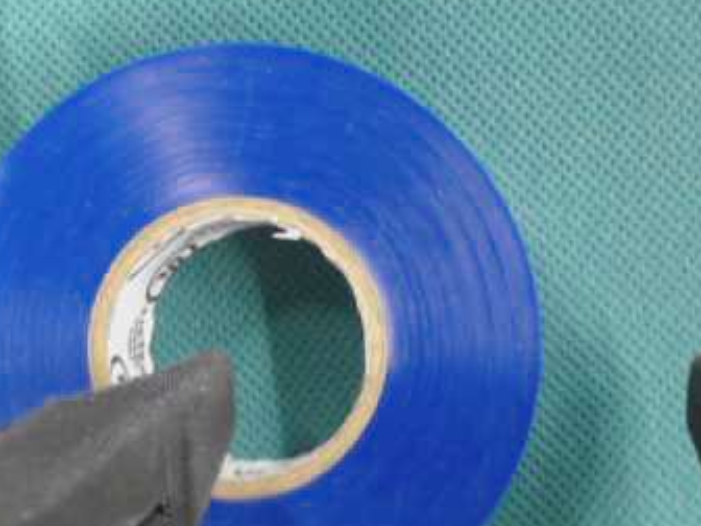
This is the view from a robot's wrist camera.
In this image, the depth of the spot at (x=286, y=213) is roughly 0.160 metres.
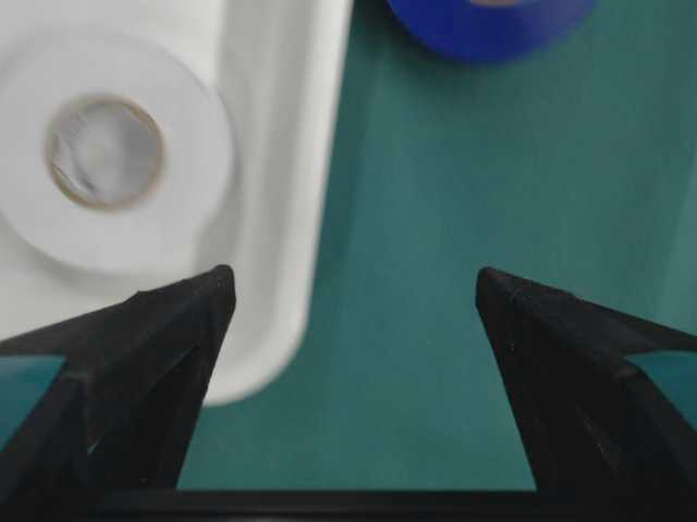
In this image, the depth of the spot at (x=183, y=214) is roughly 0.235 metres.
